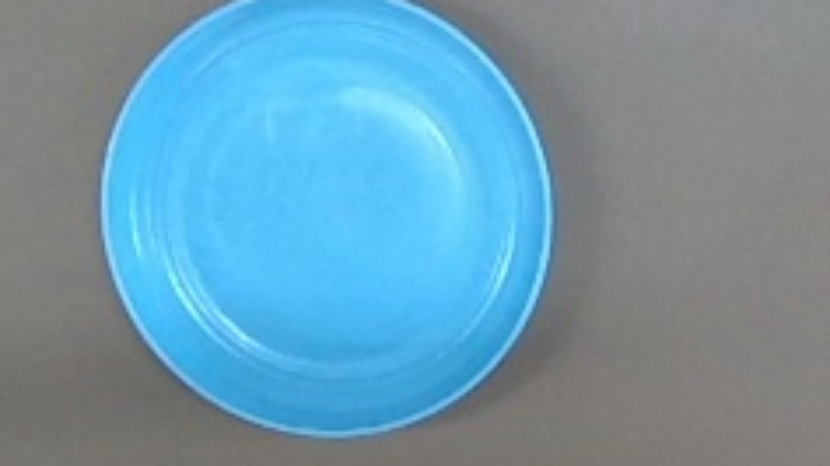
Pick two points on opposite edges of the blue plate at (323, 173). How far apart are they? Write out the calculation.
True size ≈ 19.8 cm
Edges: (103, 211), (551, 211)
Size in the image = 551 - 103 = 448 px
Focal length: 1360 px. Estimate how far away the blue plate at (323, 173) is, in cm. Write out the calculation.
Distance from the camera = focal length * true size / size in the image = 1360 * 19.8 / 448 = 60.1 cm
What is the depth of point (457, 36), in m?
0.578
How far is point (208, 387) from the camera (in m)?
0.610
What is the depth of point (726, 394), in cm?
62.7
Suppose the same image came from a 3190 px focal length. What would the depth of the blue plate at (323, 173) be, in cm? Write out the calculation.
Distance from the camera = focal length * true size / size in the image = 3190 * 19.8 / 448 = 141.0 cm
